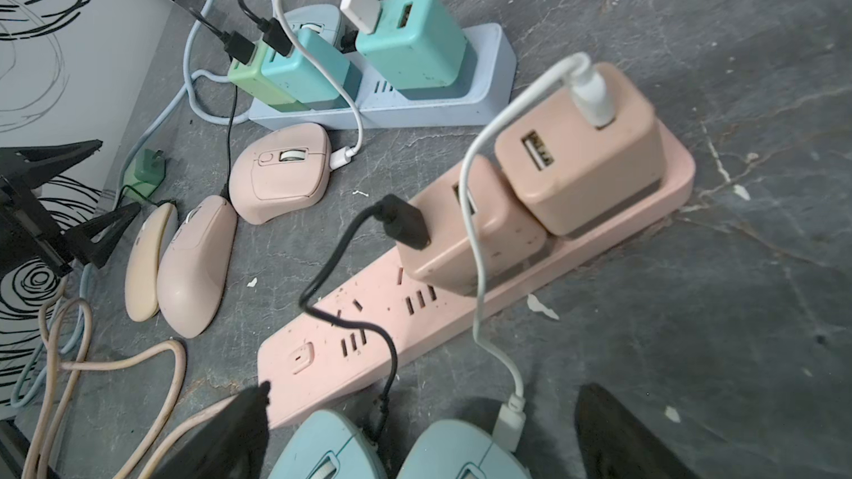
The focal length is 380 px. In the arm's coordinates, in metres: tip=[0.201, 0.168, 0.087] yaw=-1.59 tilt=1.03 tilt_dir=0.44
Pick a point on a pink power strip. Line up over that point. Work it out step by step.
Pink power strip: pixel (317, 360)
Where the gripper would land: (543, 390)
Offset right in the picture: about -0.103 m
Offset up in the picture: about 0.009 m
Picture right, in the arm's axes = (cos(yaw), sin(yaw)) = (cos(-1.59), sin(-1.59)) = (-0.019, -1.000)
Picture up, in the arm's axes = (-sin(yaw), cos(yaw)) = (1.000, -0.019)
Move = offset right * picture right + offset up * picture up = -0.103 * (-0.019, -1.000) + 0.009 * (1.000, -0.019) = (0.011, 0.103) m
New position = tip + move = (0.201, 0.168) + (0.011, 0.103) = (0.212, 0.271) m
Length of the move = sqrt(0.011^2 + 0.103^2) = 0.104 m
Lined up to begin with (within 0.02 m)? 0.104 >= 0.02, so no
